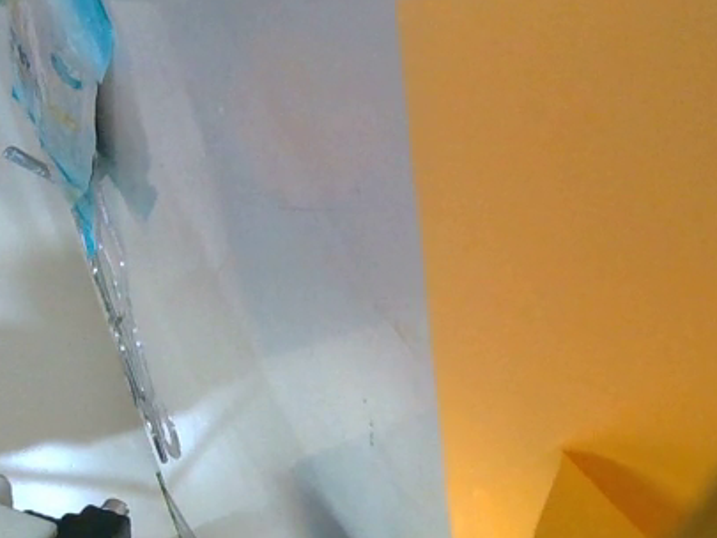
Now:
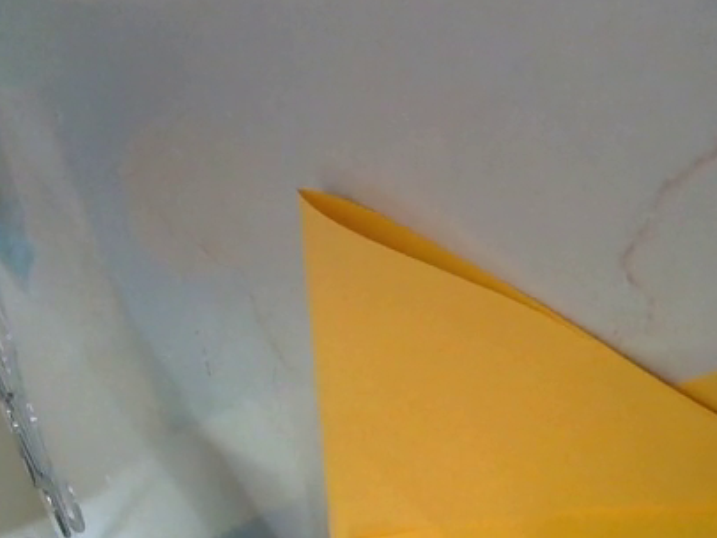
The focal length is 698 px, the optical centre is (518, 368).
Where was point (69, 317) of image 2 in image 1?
[193, 283]
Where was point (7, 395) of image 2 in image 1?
[117, 319]
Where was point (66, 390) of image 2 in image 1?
[180, 342]
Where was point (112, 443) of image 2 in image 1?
[225, 413]
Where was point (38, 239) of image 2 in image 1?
[167, 198]
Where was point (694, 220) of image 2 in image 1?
out of view
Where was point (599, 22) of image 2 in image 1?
out of view
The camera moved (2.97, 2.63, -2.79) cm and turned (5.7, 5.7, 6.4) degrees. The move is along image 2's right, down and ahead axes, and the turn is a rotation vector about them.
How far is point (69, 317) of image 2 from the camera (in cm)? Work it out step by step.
Same point in image 1: (193, 283)
Lens distortion: small
Corrected for the turn = (193, 283) rotated by (-5.7, -5.7, -6.4) degrees = (102, 393)
Disparity in y = 393 - 317 = 76 px
Pixels from centre = 393 - 368 = 25 px
Depth = (focal length * move down - pixels from centre * move ahead) / disparity = (698 * 2.63 - 25 * (-2.79)) / 76 = (1835.74 - (-69.75)) / 76 = 1905.49 / 76 = 25.1 cm
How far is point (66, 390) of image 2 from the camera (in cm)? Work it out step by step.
Same point in image 1: (180, 342)
Lens distortion: small
Corrected for the turn = (180, 342) rotated by (-5.7, -5.7, -6.4) degrees = (91, 456)
Disparity in y = 456 - 390 = 66 px
Pixels from centre = 456 - 368 = 88 px
Depth = (focal length * move down - pixels from centre * move ahead) / disparity = (698 * 2.63 - 88 * (-2.79)) / 66 = (1835.74 - (-245.52)) / 66 = 2081.26 / 66 = 31.5 cm
